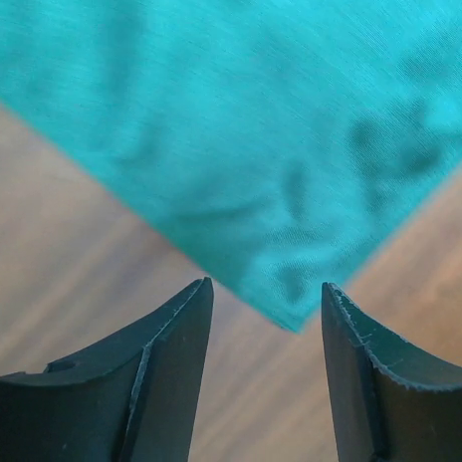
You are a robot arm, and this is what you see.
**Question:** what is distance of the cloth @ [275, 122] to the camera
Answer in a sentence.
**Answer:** That's 183 millimeters.

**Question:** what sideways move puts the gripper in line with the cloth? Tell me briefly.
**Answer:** Around 3 millimeters right.

